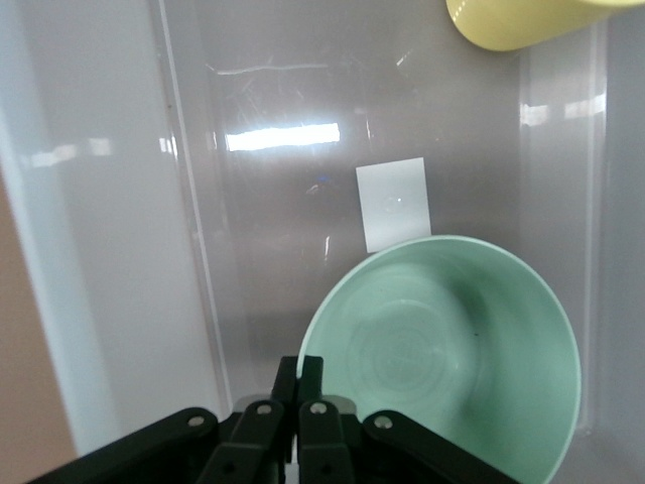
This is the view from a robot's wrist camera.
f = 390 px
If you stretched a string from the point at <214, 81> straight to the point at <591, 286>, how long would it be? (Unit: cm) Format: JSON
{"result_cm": 23}
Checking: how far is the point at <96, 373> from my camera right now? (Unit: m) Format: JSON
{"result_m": 0.22}
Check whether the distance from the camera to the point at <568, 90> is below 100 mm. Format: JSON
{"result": false}
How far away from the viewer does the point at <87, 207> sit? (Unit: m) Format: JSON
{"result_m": 0.20}
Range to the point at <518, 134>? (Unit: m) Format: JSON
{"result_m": 0.20}
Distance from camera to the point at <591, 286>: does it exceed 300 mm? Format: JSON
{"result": false}
